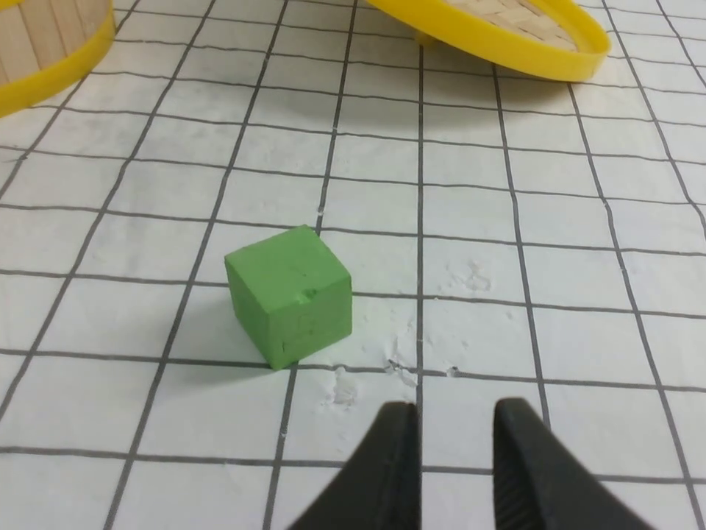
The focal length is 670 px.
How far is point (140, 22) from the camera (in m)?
0.43
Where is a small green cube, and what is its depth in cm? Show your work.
Pixel: (287, 274)
Endpoints: (265, 240), (320, 349)
Size in the image = √((320 − 265)² + (349 − 240)²) = 122 px
Real size ≈ 4.6 cm
Depth = focal length × real size ÷ size in the image = 670 × 4.6 ÷ 122 = 25.3 cm
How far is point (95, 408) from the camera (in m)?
0.23
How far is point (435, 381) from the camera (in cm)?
25.6
